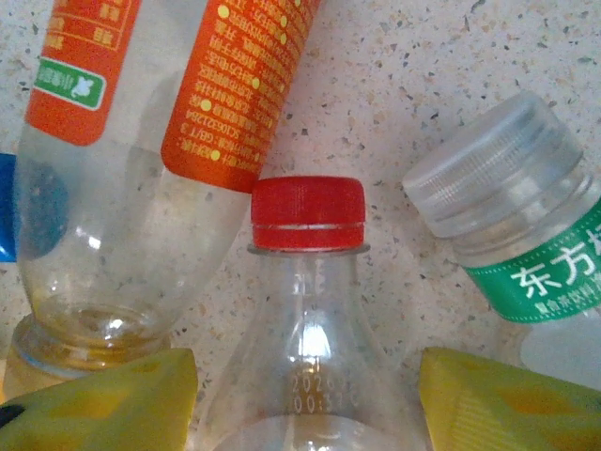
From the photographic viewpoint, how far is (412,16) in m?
0.126

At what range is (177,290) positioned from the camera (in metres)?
0.096

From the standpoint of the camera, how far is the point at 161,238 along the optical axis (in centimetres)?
8.5

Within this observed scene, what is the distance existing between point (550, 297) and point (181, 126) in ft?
0.301

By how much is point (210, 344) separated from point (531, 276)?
0.342ft

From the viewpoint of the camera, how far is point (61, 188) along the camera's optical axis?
0.079 metres

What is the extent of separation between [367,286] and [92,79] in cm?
10.1

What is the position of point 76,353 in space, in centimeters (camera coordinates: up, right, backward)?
(-3.3, -5.9, -9.5)

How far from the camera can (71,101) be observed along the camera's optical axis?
72mm

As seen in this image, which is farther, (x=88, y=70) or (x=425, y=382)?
(x=425, y=382)

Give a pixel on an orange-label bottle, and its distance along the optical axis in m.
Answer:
(202, 85), 0.075 m

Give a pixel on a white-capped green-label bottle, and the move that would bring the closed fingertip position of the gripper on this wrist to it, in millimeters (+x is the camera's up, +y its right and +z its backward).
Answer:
(526, 236), offset (33, 50, 9)

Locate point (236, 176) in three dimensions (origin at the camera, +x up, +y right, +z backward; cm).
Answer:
(1.3, -1.6, -8.8)

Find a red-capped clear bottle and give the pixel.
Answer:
[309, 311]

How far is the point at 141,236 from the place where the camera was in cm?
8.4

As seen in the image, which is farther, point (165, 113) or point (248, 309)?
point (248, 309)

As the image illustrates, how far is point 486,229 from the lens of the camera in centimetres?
8.8

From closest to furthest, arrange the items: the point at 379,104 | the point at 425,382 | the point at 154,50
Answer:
the point at 154,50, the point at 425,382, the point at 379,104

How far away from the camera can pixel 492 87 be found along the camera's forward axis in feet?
0.416

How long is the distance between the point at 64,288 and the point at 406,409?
0.387 ft
